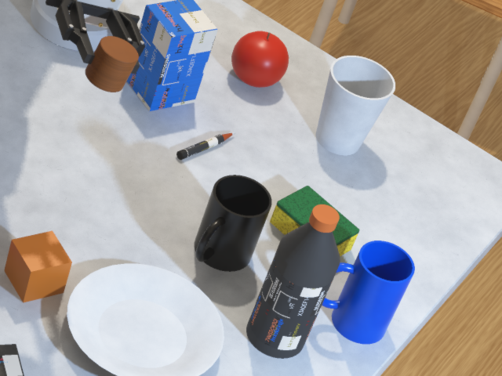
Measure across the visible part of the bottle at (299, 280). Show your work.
Real size ≈ 6.8 cm
Opposite edges: (269, 268), (326, 292)
Size in pixels = √((326 − 269)² + (292 − 268)²) = 62 px
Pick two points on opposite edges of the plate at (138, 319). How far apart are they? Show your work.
Real size ≈ 17.6 cm
Opposite edges: (67, 319), (220, 319)
Size in pixels = 220 − 67 = 153 px
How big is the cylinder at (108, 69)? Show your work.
Real size ≈ 5.6 cm
Opposite edges: (99, 87), (124, 40)
Size in pixels = √((124 − 99)² + (87 − 40)²) = 53 px
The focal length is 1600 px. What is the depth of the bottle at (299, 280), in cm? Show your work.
Depth = focal length × real size / size in pixels = 1600 × 6.8 / 62 = 175.5 cm
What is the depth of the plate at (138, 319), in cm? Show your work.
Depth = focal length × real size / size in pixels = 1600 × 17.6 / 153 = 184.1 cm
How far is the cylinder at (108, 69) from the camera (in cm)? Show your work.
Depth = focal length × real size / size in pixels = 1600 × 5.6 / 53 = 169.1 cm
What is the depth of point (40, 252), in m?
1.768
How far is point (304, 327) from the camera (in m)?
1.792
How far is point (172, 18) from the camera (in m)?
2.022
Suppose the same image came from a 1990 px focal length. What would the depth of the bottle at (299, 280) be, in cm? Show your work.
Depth = focal length × real size / size in pixels = 1990 × 6.8 / 62 = 218.3 cm
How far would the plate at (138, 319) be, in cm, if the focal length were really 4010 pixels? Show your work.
Depth = focal length × real size / size in pixels = 4010 × 17.6 / 153 = 461.3 cm
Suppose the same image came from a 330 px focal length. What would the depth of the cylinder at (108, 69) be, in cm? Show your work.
Depth = focal length × real size / size in pixels = 330 × 5.6 / 53 = 34.9 cm
